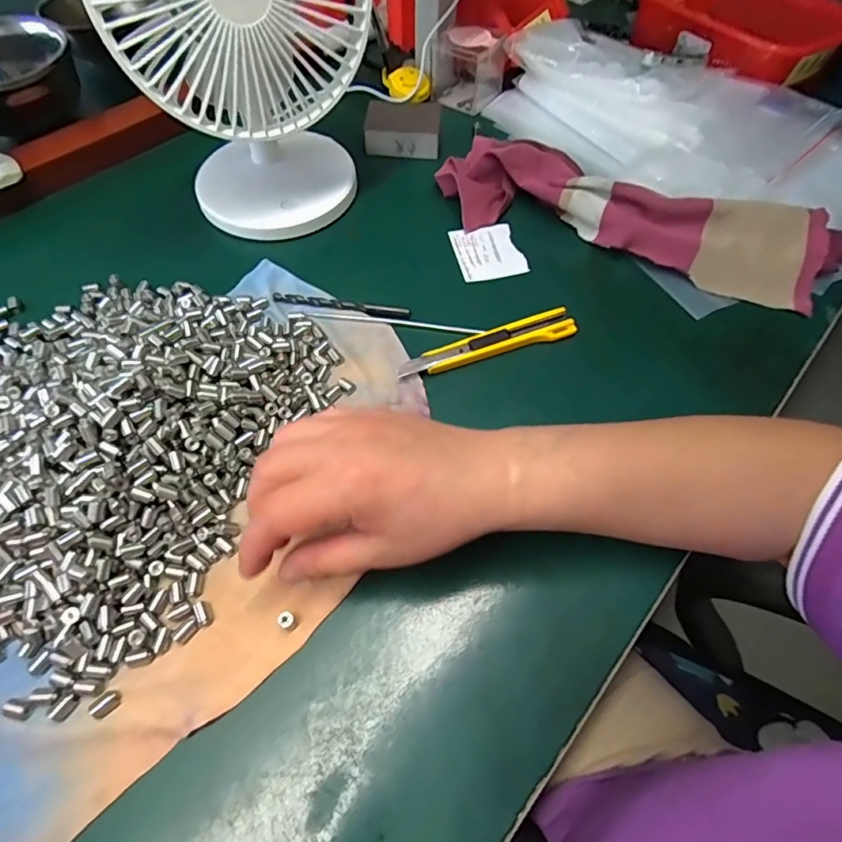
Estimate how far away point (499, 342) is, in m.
0.354
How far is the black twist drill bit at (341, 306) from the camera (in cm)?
38.1
